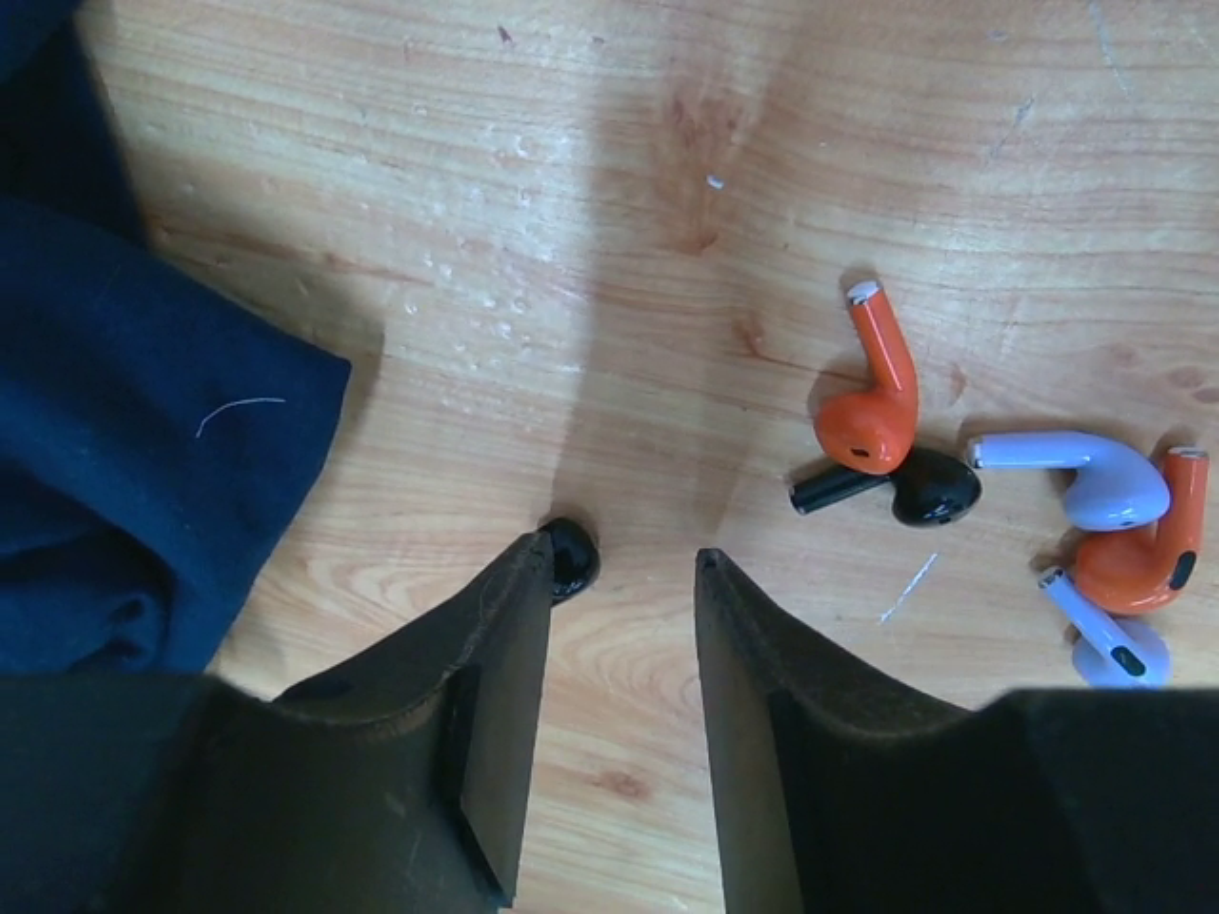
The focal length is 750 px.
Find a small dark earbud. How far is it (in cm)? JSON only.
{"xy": [938, 486], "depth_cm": 12.9}
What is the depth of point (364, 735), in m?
0.049
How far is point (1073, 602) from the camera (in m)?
0.141
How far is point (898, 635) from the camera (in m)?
0.162
